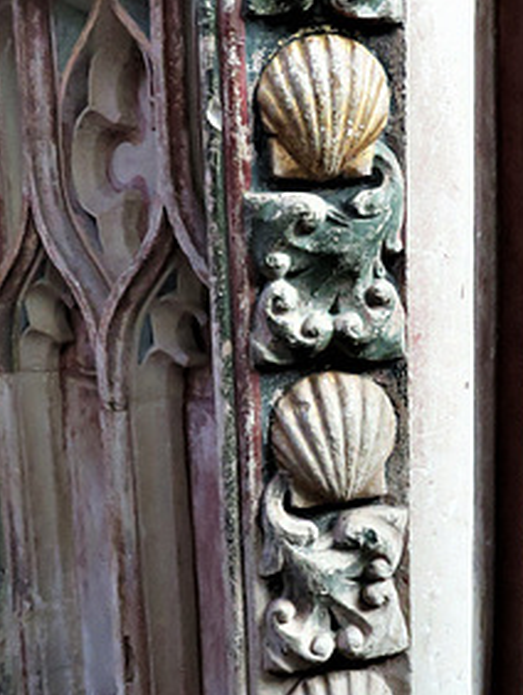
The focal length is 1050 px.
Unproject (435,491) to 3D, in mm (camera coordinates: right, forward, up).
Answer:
(179, 1064, -148)

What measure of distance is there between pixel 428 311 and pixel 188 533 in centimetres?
59

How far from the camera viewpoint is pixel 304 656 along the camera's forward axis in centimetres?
99

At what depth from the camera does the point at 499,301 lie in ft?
4.24

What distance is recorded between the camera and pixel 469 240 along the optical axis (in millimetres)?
1069

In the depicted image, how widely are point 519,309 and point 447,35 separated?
15.3 inches

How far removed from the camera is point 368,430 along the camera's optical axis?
3.27 feet

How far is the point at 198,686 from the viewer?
4.85 feet

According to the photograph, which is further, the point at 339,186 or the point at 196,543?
the point at 196,543

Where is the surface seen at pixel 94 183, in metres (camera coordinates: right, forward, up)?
(-0.22, 1.46, 0.22)

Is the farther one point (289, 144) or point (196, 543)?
point (196, 543)

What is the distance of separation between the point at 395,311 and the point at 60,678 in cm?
105

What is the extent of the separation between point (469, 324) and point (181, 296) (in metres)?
0.42

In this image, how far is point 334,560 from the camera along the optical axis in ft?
3.29

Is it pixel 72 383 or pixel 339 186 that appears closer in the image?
pixel 339 186

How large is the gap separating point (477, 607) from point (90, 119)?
815 mm

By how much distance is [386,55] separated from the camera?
97 centimetres

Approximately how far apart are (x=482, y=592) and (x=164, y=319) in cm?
54

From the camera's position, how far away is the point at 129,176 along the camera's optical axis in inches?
56.1

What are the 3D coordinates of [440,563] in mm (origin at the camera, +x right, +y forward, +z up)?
(187, 1082, -226)

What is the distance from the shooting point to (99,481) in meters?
1.66
